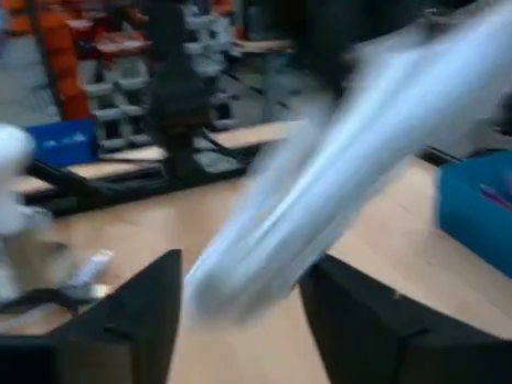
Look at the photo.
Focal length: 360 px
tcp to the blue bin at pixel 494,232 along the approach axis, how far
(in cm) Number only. 22
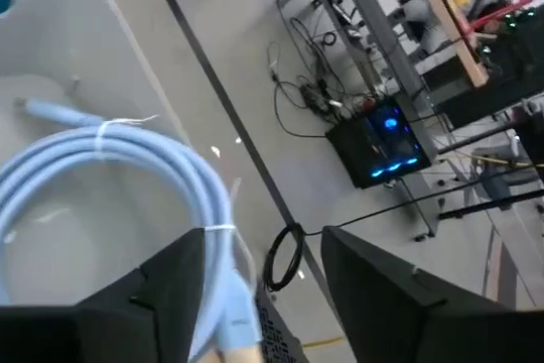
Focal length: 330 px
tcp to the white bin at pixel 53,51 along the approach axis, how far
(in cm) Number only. 11
